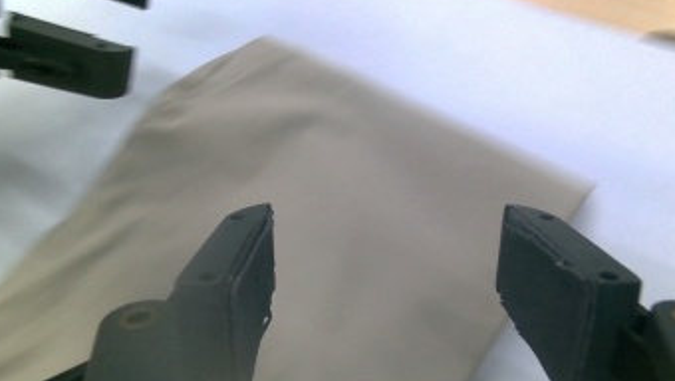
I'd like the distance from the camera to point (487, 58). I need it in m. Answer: 0.221
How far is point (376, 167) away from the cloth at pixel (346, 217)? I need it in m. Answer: 0.028
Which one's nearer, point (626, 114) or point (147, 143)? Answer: point (626, 114)
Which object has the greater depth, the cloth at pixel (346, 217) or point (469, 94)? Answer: point (469, 94)
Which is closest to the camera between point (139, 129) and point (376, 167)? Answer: point (376, 167)
